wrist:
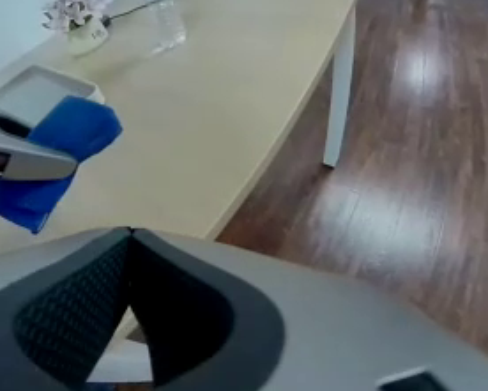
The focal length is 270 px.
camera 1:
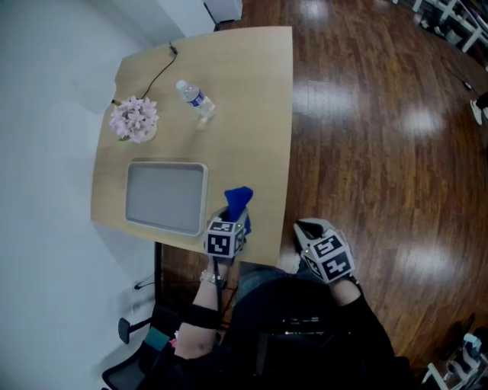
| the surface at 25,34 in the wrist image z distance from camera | 649 mm |
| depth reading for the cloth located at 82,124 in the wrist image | 217 mm |
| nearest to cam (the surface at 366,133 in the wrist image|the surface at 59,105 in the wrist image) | the surface at 59,105 in the wrist image |
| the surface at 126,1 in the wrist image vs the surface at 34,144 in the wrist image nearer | the surface at 34,144 in the wrist image |
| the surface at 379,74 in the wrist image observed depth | 1840 mm |
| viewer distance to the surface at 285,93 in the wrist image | 374 mm |
